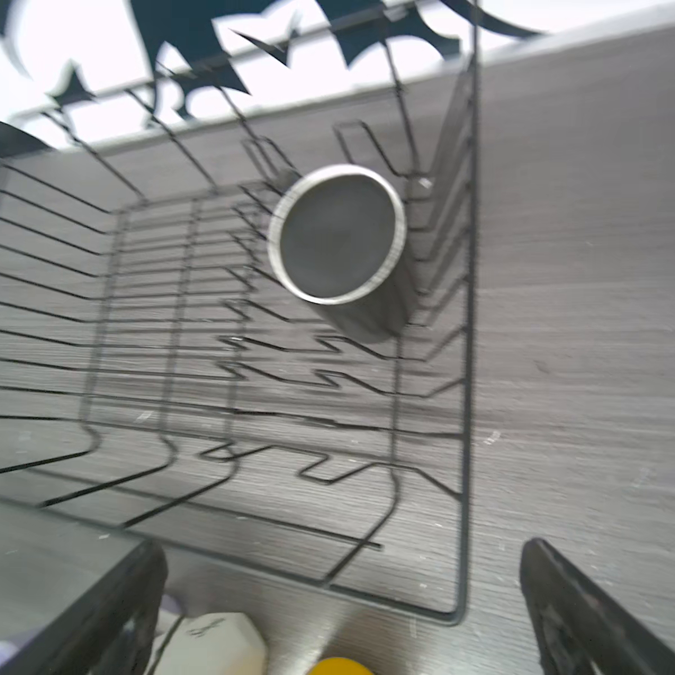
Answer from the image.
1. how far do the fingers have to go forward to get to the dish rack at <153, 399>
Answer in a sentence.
The dish rack lies ahead of the gripper tips, along the gripper axis, by 26.1 cm.
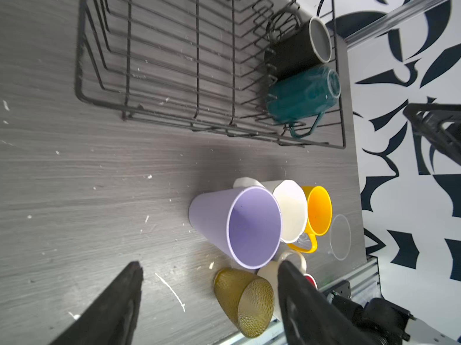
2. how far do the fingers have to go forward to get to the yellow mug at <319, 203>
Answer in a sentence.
The yellow mug at <319, 203> lies ahead of the gripper tips, along the gripper axis, by 25.0 cm.
